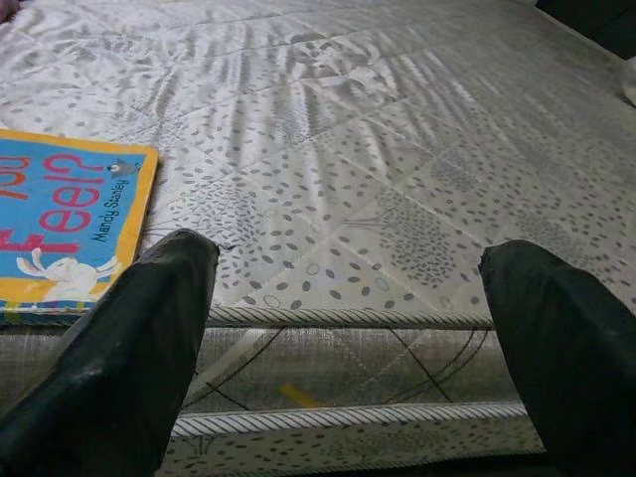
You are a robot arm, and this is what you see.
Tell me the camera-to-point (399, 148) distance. Maybe 44cm.
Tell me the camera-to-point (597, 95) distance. Maybe 83cm.
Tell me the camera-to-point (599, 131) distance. Maybe 66cm.
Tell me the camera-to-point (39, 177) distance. Maybe 28cm.
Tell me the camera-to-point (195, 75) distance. Maybe 46cm.
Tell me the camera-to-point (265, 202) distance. Maybe 32cm.
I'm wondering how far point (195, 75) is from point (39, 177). Looks like 23cm.
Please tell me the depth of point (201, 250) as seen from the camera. Maybe 9cm.
